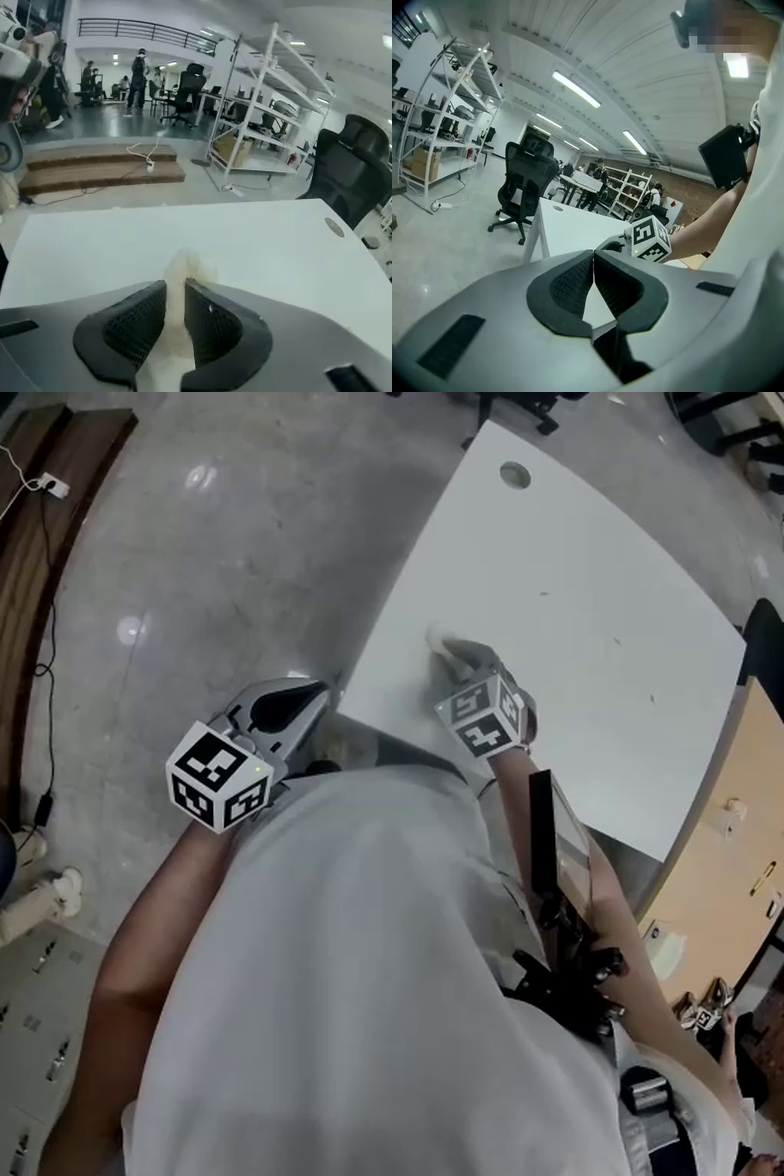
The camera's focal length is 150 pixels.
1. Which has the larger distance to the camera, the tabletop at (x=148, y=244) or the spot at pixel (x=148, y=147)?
spot at pixel (x=148, y=147)
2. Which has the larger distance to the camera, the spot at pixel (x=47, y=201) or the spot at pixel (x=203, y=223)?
spot at pixel (x=47, y=201)
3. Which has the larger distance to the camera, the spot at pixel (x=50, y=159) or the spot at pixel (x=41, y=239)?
spot at pixel (x=50, y=159)
